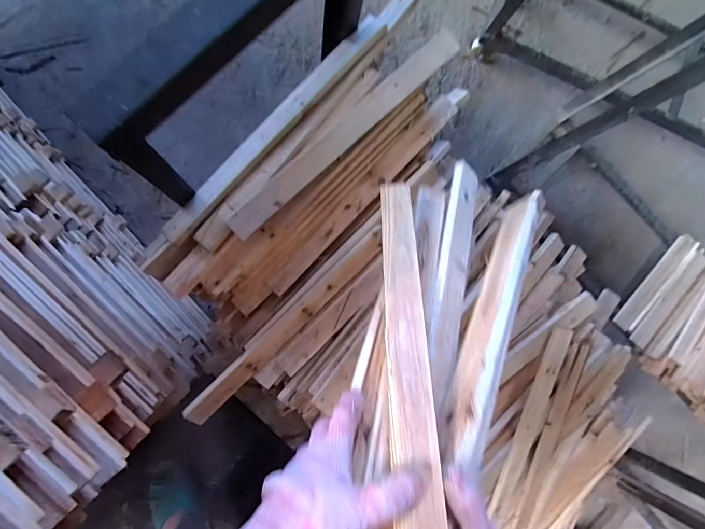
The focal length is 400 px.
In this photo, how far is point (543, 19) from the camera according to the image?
5.889 feet

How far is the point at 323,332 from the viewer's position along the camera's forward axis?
727 millimetres

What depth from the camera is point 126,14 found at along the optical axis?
5.123 feet

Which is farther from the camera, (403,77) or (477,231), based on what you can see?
(477,231)

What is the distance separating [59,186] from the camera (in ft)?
3.170

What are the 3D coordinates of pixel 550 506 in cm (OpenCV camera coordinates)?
(53.8, 66.3, 112.1)

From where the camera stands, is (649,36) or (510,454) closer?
(510,454)

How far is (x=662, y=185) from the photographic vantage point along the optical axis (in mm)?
1927

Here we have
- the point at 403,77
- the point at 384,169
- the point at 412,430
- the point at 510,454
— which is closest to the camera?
the point at 412,430

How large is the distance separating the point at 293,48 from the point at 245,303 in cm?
133.3

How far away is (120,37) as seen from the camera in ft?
5.205

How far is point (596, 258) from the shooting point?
179.9 centimetres

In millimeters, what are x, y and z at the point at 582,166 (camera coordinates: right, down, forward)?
(983, -420, 1773)

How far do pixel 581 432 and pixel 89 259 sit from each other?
1.360m

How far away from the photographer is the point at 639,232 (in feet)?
5.683

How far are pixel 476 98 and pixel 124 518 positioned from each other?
73.93 inches

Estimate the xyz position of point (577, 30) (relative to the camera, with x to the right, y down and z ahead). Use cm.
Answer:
(101.9, -106.8, 187.9)

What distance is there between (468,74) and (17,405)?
6.108ft

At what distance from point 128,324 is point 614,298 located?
112.2 cm

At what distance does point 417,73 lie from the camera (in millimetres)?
676

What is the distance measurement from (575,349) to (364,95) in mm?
673

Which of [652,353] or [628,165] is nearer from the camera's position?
[652,353]

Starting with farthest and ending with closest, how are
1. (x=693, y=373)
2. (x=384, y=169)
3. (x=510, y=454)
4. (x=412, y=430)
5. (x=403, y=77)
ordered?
(x=693, y=373), (x=510, y=454), (x=384, y=169), (x=403, y=77), (x=412, y=430)
